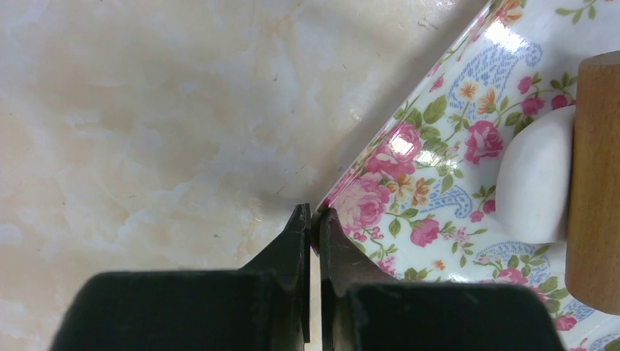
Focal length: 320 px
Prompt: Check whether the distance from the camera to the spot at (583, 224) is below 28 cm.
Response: yes

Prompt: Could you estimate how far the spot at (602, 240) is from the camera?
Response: ~11.8 cm

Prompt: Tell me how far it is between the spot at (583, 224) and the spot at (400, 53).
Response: ~9.9 cm

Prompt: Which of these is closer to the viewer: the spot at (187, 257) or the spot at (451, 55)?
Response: the spot at (451, 55)

